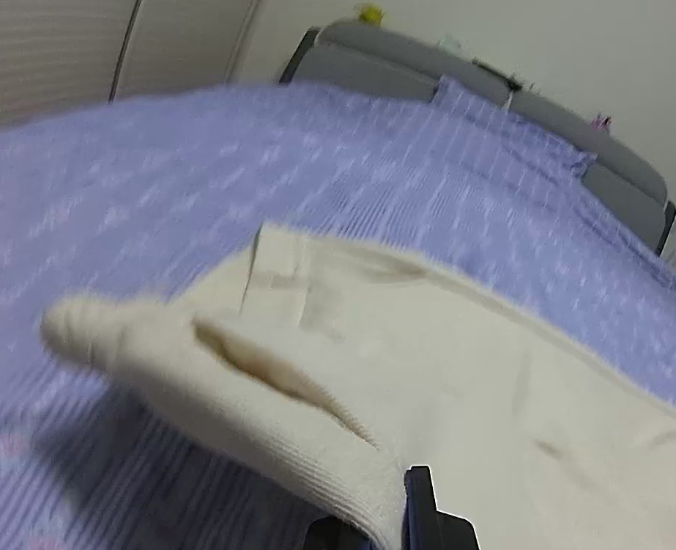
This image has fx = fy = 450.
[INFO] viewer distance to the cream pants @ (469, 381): 317 mm
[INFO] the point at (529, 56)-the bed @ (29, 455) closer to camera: the bed @ (29, 455)
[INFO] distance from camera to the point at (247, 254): 344 mm
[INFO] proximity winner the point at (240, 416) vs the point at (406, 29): the point at (240, 416)
